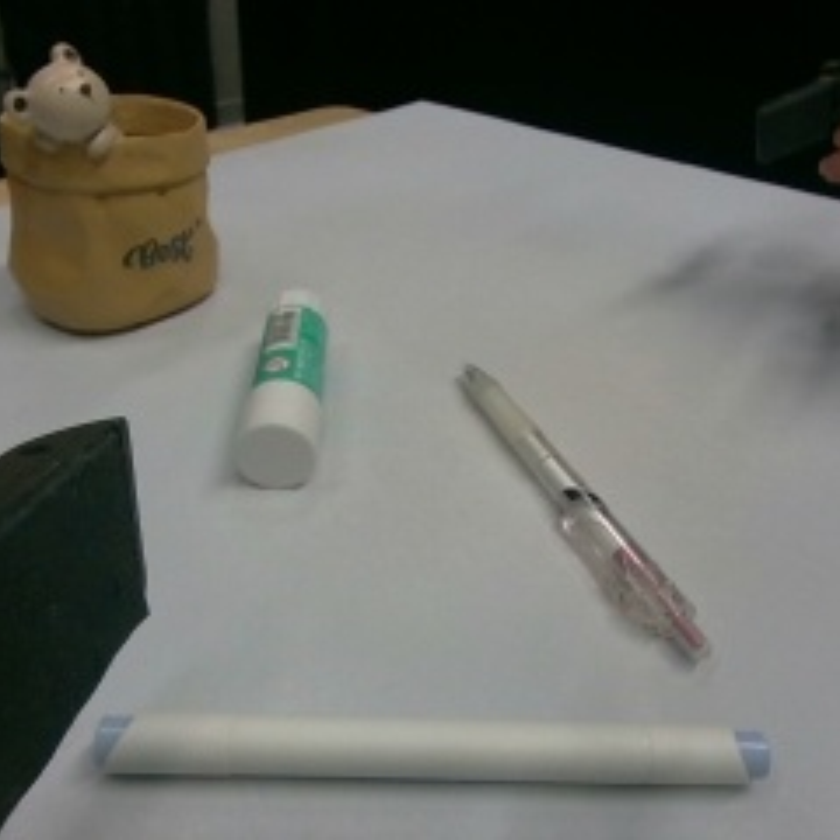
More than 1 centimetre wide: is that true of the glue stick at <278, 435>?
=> Yes
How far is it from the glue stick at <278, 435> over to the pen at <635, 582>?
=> Approximately 11.3 centimetres
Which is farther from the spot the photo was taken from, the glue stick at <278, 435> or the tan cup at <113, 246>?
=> The tan cup
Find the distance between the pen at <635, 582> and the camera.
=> Approximately 21.2 centimetres
